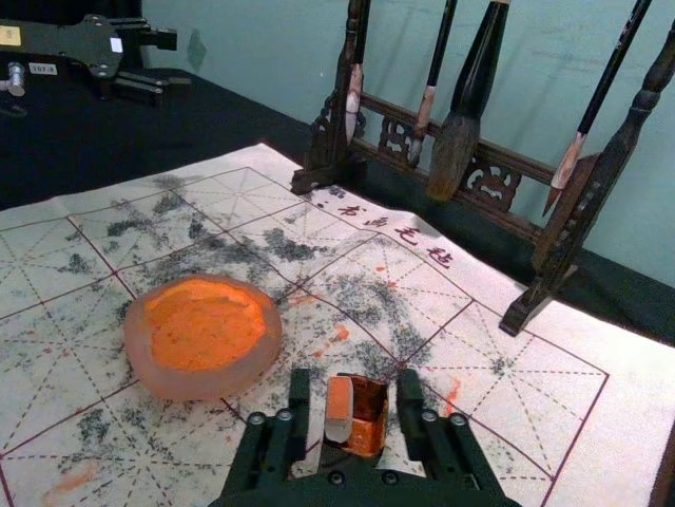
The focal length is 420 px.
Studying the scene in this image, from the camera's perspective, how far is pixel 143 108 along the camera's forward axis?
600 millimetres

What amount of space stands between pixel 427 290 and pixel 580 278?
149 millimetres

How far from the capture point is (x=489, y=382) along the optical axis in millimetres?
262

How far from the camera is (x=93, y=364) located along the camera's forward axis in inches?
9.69

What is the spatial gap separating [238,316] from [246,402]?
0.059 m

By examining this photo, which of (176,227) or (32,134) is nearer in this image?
(176,227)

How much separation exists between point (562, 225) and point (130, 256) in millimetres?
326

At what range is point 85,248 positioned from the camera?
331mm

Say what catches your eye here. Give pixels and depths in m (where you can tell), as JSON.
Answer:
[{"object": "orange-ended block", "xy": [339, 409]}, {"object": "dark holder", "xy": [372, 413], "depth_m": 0.204}]

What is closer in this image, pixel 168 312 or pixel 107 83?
pixel 168 312

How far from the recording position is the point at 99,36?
0.346 metres

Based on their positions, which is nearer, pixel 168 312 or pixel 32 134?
pixel 168 312

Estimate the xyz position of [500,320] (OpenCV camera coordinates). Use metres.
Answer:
(0.125, 0.051, 0.313)

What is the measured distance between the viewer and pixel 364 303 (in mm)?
302

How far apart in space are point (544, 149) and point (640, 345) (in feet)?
0.672

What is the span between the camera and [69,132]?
50.1 centimetres

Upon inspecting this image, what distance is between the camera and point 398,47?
482 mm

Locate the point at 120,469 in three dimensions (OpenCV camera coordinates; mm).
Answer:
(-104, 104, 199)
